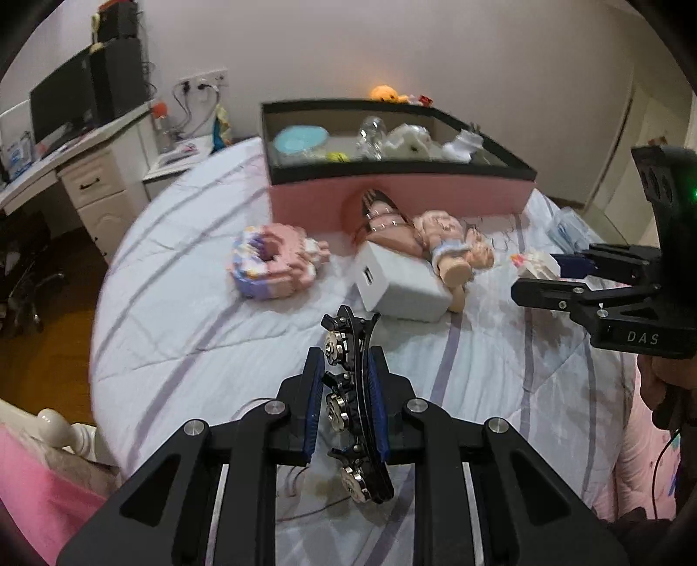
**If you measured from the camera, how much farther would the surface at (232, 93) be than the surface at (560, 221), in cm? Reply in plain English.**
The depth offset of the surface at (232, 93) relative to the surface at (560, 221) is 75.9 cm.

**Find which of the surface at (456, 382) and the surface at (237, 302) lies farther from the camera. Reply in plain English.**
Of the surface at (456, 382) and the surface at (237, 302), the more distant from the viewpoint is the surface at (237, 302).

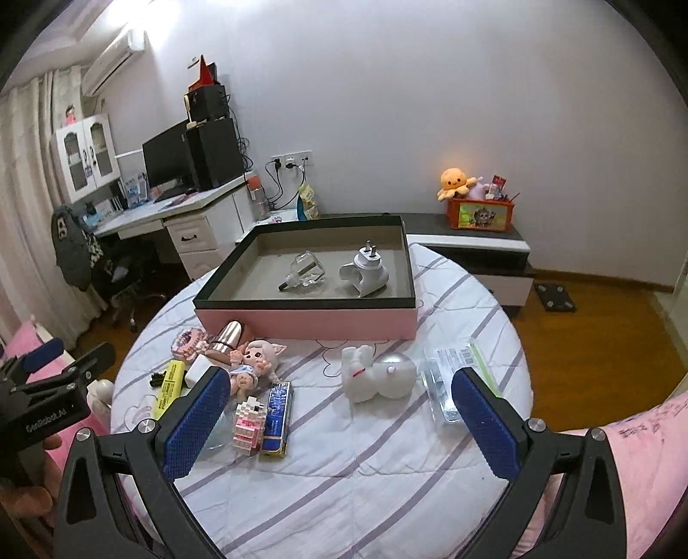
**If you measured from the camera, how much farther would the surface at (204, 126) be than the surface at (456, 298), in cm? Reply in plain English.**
The depth offset of the surface at (204, 126) relative to the surface at (456, 298) is 67.8 cm.

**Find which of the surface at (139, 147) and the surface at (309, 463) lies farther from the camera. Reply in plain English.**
Of the surface at (139, 147) and the surface at (309, 463), the more distant from the viewpoint is the surface at (139, 147).

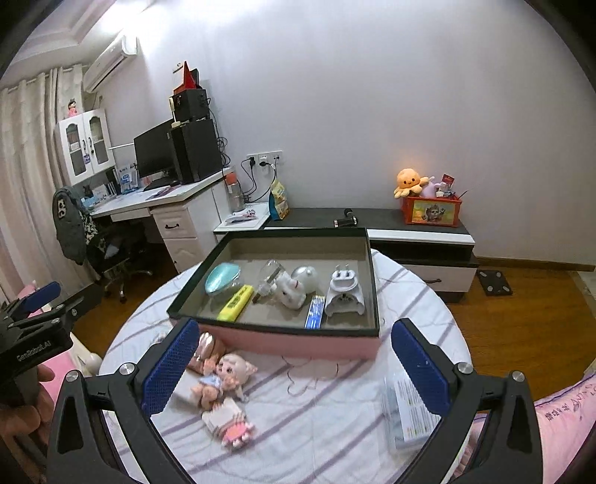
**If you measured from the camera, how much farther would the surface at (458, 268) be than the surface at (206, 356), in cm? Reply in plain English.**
The depth offset of the surface at (458, 268) relative to the surface at (206, 356) is 75.3 cm.

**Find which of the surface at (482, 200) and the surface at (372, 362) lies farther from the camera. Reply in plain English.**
Of the surface at (482, 200) and the surface at (372, 362), the more distant from the viewpoint is the surface at (482, 200).

